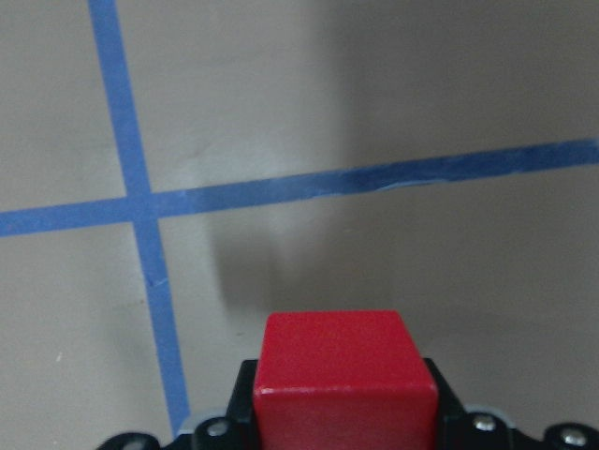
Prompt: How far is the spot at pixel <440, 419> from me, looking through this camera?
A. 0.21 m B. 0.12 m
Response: B

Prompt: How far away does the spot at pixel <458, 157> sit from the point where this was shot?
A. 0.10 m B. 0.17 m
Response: B

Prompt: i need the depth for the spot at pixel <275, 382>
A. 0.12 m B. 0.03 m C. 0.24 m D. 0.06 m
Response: A

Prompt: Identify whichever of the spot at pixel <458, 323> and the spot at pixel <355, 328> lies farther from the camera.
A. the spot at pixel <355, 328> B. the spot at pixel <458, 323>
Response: B

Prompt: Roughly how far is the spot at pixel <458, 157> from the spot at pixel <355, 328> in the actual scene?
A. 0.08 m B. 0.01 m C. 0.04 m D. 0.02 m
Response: A

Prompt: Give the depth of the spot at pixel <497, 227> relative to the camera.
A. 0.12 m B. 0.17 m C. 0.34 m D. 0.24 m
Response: B

